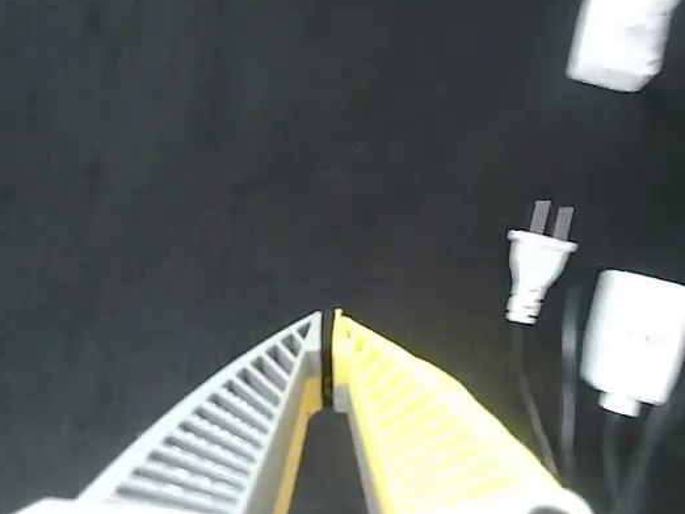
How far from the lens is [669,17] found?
0.27 meters

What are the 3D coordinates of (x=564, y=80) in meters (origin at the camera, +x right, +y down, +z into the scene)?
(0.099, -0.079, 0.263)

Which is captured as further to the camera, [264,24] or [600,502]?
[264,24]

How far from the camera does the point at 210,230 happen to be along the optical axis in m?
0.26

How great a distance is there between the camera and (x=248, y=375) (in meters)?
0.11

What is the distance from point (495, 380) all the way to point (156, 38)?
0.21m

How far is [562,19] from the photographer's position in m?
0.27

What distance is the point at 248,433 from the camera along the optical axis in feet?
0.31

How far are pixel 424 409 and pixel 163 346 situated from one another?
0.18 m

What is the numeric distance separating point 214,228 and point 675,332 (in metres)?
0.19

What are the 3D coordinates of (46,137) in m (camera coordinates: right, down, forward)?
(-0.129, -0.053, 0.264)

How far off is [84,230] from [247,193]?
71mm

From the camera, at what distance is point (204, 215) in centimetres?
26.0

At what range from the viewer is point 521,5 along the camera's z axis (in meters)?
0.27

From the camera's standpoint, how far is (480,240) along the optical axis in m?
0.26

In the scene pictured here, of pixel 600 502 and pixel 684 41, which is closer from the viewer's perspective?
pixel 600 502

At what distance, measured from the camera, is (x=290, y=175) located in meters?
0.26

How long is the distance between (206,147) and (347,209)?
67 millimetres

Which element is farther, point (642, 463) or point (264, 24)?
point (264, 24)

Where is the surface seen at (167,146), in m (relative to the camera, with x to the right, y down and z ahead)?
(-0.077, -0.049, 0.263)

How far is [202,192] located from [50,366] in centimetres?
9.6
